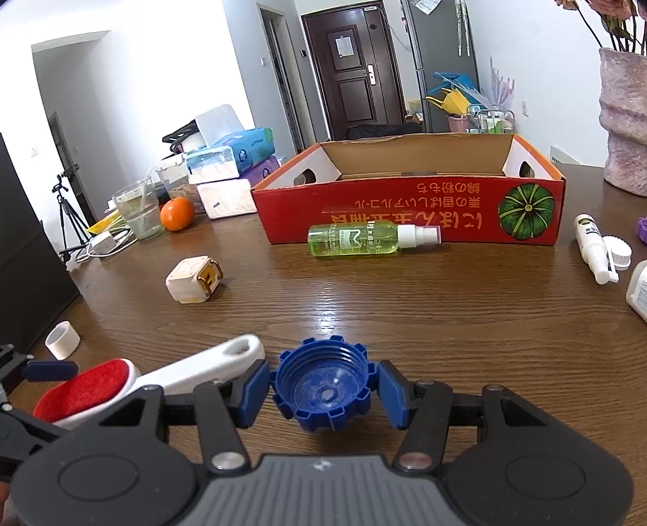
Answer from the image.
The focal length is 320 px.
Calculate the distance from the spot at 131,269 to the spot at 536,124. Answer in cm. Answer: Roughly 178.2 cm.
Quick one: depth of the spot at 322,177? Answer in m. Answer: Roughly 0.484 m from the viewpoint.
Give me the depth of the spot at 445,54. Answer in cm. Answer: That's 225.3 cm.
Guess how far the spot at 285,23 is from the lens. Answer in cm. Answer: The spot at 285,23 sits about 325.4 cm away.
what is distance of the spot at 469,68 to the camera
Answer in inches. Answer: About 88.9 in from the camera.
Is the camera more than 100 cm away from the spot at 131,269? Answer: no
